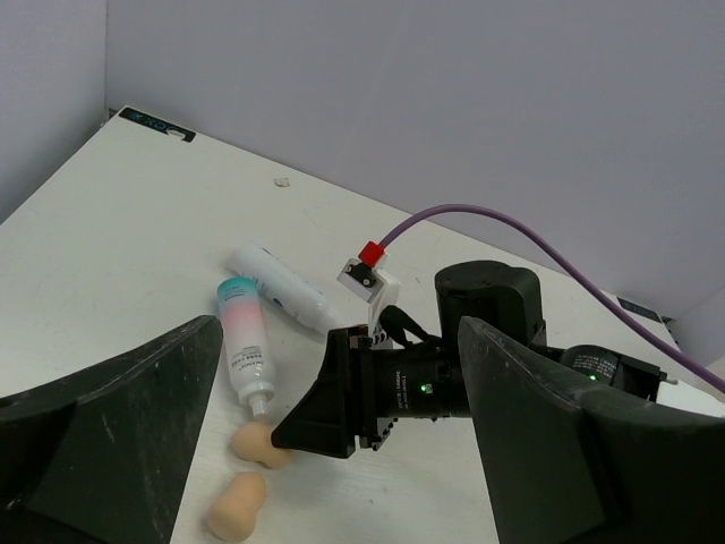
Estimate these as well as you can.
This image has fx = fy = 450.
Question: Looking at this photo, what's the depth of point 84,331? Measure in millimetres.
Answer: 428 mm

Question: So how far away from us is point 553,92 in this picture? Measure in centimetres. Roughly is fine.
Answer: 66 cm

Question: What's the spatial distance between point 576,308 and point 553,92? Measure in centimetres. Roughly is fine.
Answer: 39 cm

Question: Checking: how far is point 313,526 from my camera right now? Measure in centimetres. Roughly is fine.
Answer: 39 cm

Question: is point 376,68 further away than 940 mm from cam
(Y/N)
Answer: N

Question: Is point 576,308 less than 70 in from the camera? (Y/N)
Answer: Y

